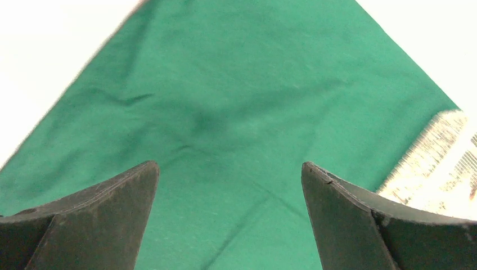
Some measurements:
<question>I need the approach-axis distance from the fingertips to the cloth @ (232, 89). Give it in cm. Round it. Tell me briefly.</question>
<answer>Still 17 cm.</answer>
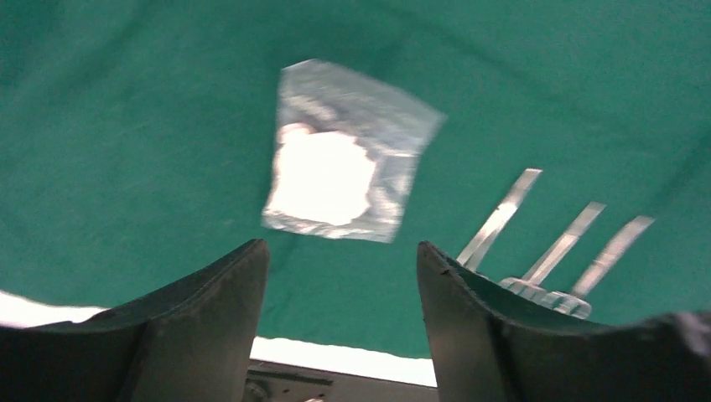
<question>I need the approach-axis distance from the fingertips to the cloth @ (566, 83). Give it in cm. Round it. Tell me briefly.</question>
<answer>Still 16 cm.</answer>
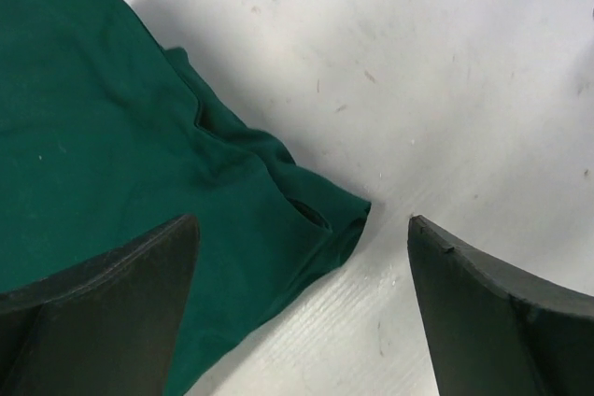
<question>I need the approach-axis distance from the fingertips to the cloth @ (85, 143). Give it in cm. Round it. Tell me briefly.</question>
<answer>Still 10 cm.</answer>
